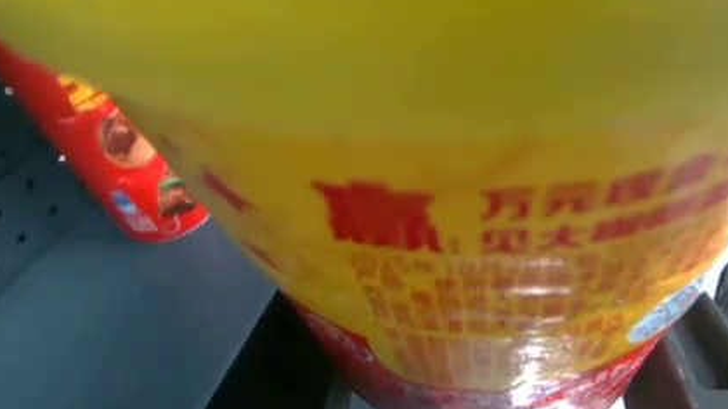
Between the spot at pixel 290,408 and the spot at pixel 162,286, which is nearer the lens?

Going with the spot at pixel 290,408.

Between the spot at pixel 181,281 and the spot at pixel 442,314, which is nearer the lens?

Going with the spot at pixel 442,314.

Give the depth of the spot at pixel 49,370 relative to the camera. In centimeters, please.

32.0 cm from the camera.

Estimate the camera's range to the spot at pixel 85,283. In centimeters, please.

That's 35.6 cm.

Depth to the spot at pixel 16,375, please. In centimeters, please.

32.0 cm, roughly.

